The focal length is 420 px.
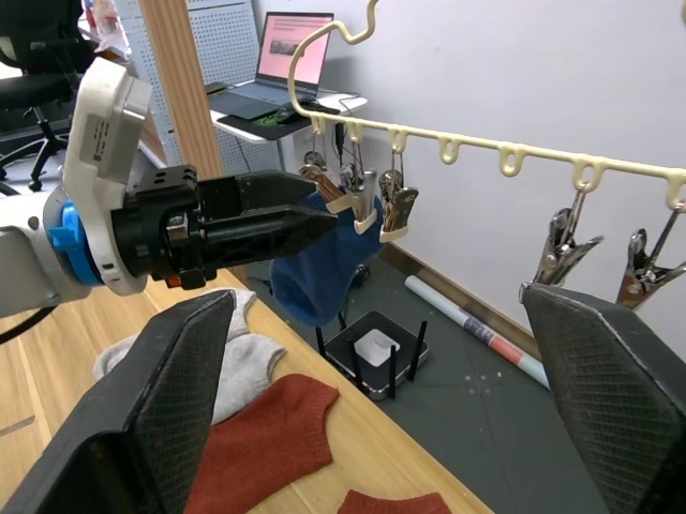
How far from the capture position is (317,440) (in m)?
0.365

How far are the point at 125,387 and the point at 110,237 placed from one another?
15.8cm

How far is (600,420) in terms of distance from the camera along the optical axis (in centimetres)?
7.5

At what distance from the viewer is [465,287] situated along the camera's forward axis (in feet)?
4.425

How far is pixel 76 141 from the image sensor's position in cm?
17.2

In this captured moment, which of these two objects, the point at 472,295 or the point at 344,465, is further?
the point at 472,295

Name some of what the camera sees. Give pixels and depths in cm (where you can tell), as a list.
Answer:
- blue sock [321,268]
- small black-and-white box [375,359]: 108.9 cm
- laptop [289,42]

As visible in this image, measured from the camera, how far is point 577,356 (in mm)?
83

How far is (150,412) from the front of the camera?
0.206ft

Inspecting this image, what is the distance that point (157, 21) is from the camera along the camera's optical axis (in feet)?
1.518

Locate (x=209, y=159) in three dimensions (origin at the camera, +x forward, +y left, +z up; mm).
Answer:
(558, 184, 131)

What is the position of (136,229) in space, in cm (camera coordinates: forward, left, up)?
(20.3, 10.3, 1.3)

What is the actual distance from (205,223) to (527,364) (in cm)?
111.1

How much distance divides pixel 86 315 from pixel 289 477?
0.331 metres

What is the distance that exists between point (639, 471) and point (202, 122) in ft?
1.843

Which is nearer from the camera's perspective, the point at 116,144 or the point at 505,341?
the point at 116,144

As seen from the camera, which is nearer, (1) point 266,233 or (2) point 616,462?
(2) point 616,462

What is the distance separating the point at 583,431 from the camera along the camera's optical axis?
8.1 cm
